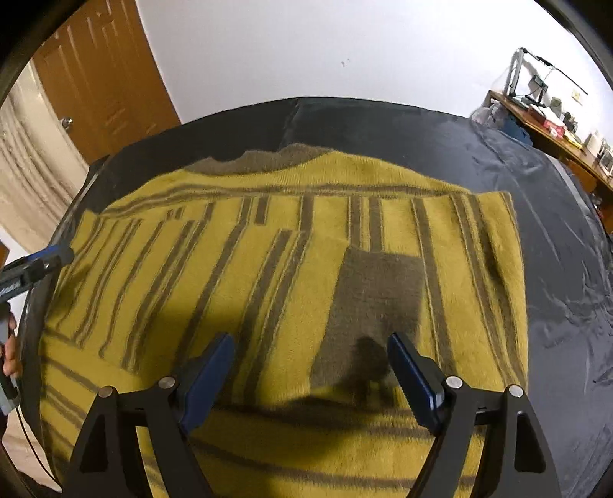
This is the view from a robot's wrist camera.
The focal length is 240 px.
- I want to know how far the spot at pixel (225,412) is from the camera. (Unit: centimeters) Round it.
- 12 centimeters
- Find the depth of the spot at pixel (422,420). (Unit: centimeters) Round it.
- 7 centimeters
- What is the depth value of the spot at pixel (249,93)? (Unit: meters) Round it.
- 1.17 meters
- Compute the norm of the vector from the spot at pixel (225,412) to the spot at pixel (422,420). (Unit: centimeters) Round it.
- 11 centimeters
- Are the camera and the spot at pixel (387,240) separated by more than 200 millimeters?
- no
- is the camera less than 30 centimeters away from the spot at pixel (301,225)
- yes
